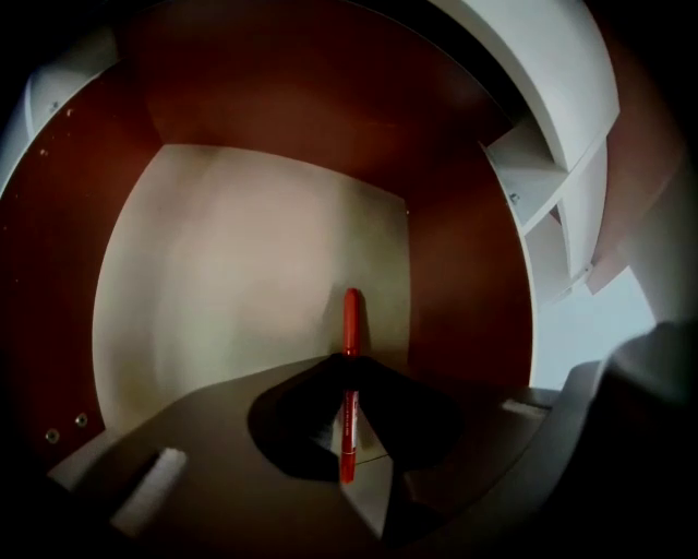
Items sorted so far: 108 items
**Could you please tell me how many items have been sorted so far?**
108 items.

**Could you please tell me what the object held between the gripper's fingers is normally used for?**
Writing or marking.

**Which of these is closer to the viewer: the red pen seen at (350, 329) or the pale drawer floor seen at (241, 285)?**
The pale drawer floor.

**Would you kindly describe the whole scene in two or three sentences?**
The wide-angle view looks into a box-like compartment with reddish-brown sides and a pale, plain base. A dark gripper at the bottom of the view holds a red pen upright in the image. White curved-looking panels appear at the upper right, and the edges of the view are dark.

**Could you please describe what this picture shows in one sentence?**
A dark gripper holds a slim red pen inside an open compartment with reddish-brown sides and a pale base.

